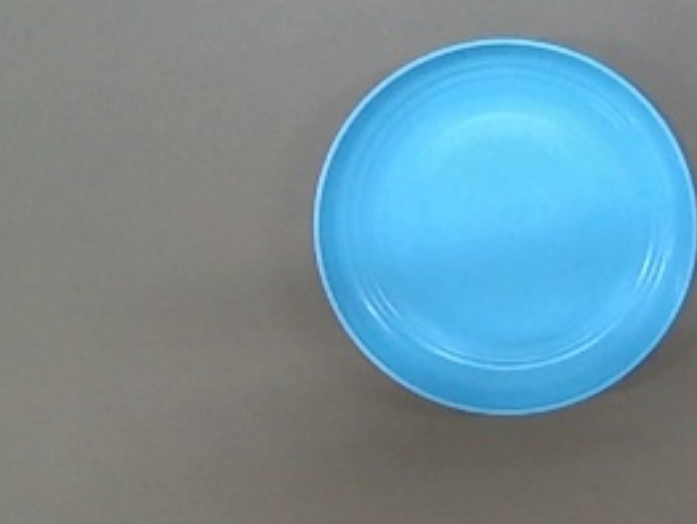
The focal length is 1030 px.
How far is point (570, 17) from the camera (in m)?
0.538
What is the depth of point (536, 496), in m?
0.576
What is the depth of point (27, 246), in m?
0.560
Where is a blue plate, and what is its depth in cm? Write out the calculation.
Pixel: (506, 206)
Endpoints: (315, 227), (695, 227)
Size in the image = 695 - 315 = 380 px
Physical size ~ 19.6 cm
Depth = focal length * physical size / size in the image = 1030 * 19.6 / 380 = 53.1 cm
